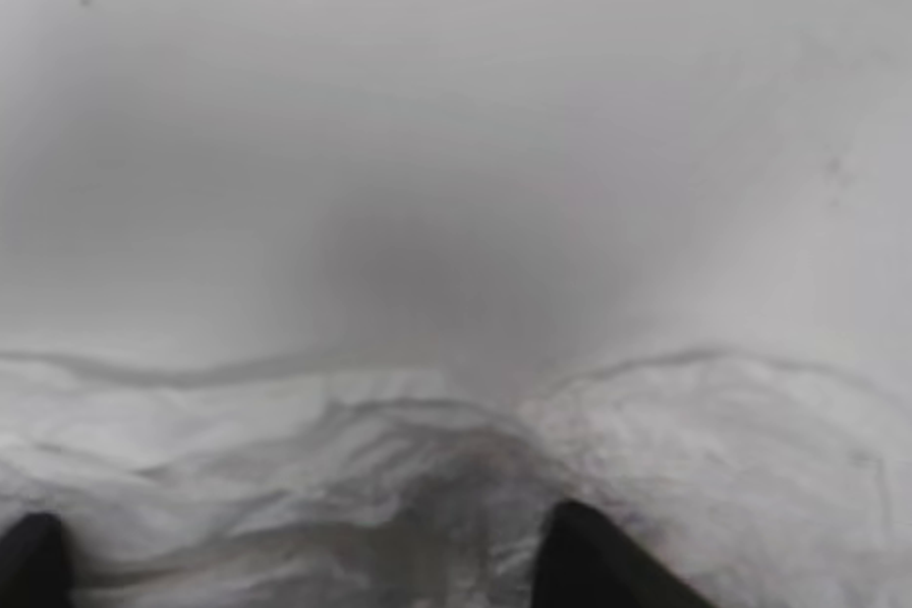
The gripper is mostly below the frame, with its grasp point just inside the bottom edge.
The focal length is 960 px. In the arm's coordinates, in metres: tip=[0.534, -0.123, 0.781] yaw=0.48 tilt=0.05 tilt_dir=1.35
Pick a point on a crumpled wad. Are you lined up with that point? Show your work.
Crumpled wad: pixel (431, 526)
Where the gripper would land: (307, 593)
Gap right in the picture: about 0.015 m
Gap up in the picture: about 0.009 m
Picture right, in the arm's axes = (cos(yaw), sin(yaw)) = (cos(0.48), sin(0.48)) = (0.887, 0.462)
Picture up, in the arm's axes = (-sin(yaw), cos(yaw)) = (-0.462, 0.887)
Move = gap right * picture right + gap up * picture up = 0.015 * (0.887, 0.462) + 0.009 * (-0.462, 0.887) = (0.009, 0.015) m
Target = tip + move = (0.534, -0.123) + (0.009, 0.015) = (0.543, -0.108) m
Distance to move = sqrt(0.009^2 + 0.015^2) = 0.017 m
Lined up (within 0.02 m)? 0.017 < 0.02, so yes
